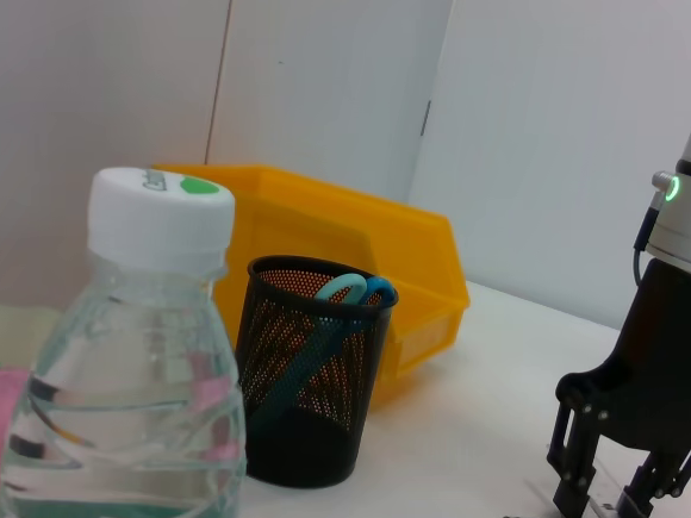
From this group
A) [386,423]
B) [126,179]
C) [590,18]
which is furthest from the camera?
[590,18]

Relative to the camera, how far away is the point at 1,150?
1.401 ft

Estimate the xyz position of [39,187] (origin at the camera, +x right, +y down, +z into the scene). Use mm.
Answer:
(-193, -45, 457)

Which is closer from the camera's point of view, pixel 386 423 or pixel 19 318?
pixel 19 318

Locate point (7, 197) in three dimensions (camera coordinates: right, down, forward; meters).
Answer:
(-0.205, -0.038, 0.439)

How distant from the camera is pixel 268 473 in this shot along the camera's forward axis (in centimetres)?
37.6

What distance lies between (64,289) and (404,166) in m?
0.51

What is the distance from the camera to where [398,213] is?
57.9 cm

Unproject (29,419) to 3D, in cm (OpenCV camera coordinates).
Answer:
(-7.1, 3.6, 16.1)

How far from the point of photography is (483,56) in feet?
2.85

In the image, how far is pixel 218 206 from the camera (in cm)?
15.9

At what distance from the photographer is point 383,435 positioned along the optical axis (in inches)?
18.03

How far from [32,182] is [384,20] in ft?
1.42

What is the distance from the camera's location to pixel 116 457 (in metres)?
0.16

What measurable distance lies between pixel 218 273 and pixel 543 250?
2.463 ft

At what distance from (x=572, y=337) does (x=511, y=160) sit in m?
0.23

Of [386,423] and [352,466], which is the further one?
[386,423]

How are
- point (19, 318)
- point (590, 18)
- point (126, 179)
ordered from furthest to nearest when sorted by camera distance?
point (590, 18) → point (19, 318) → point (126, 179)

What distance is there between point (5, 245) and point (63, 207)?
0.05 metres

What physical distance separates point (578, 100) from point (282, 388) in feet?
1.95

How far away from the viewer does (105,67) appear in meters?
0.47

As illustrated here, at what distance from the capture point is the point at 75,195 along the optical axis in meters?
0.48

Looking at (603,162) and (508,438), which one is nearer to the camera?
(508,438)
